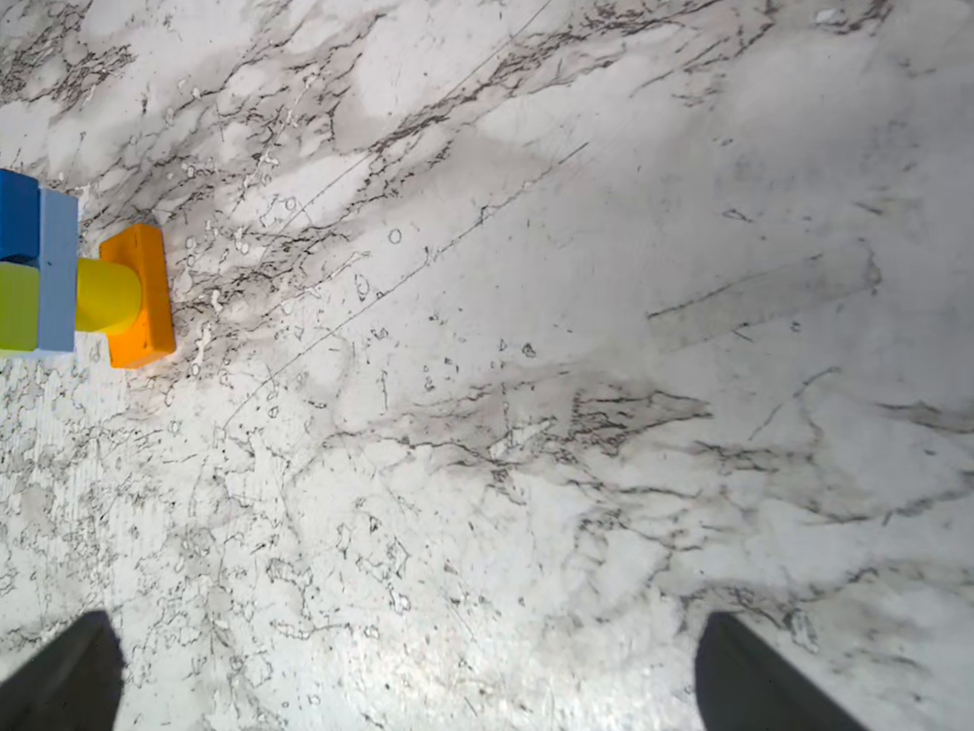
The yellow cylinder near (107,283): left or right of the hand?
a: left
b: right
a
